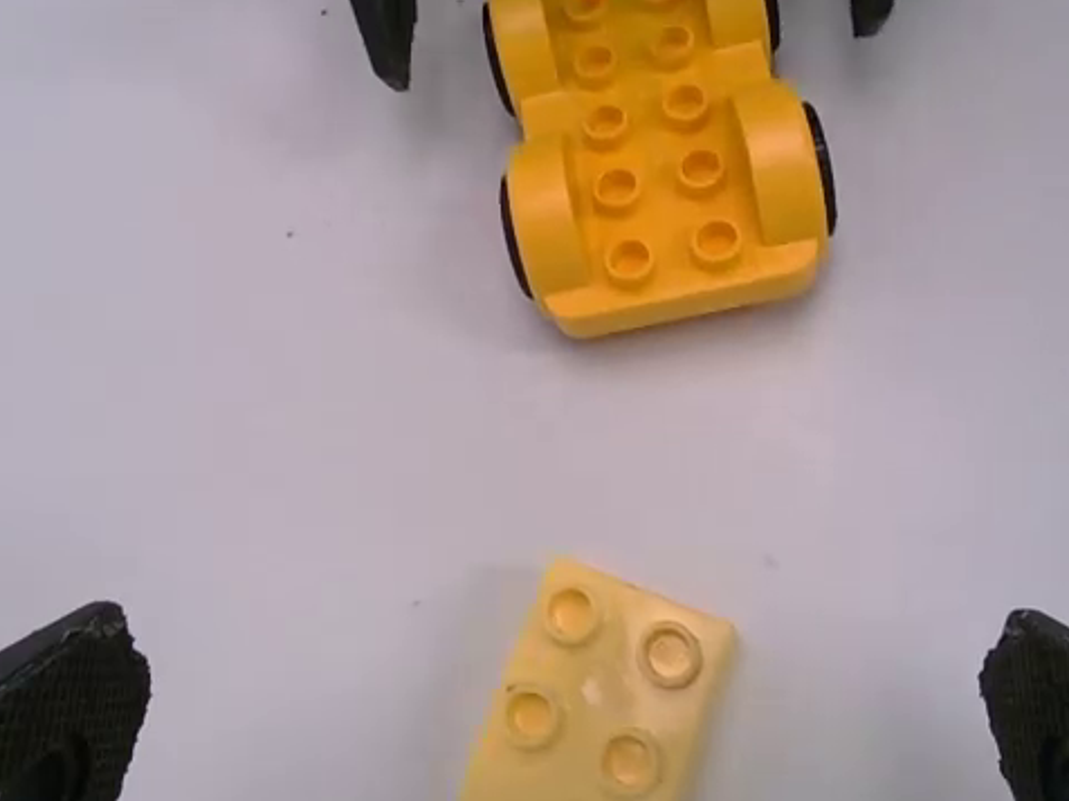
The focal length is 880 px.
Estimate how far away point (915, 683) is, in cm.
14.3
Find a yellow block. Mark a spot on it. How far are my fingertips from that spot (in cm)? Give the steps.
Where the fingertips would meet: at (560, 656), depth: about 9.5 cm
Yellow block: at (585, 757), depth: about 13.1 cm
Ahead = object depth - fingertip depth = 13.1 - 9.5 = 3.6 cm
Right of the fingertips: about 0.4 cm
Down from the fingertips: about 2.8 cm
Total distance = sqrt(ahead^2 + right^2 + down^2) = sqrt(3.6^2 + 0.4^2 + 2.8^2) = 4.6 cm
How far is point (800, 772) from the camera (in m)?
0.141
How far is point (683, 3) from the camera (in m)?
0.185
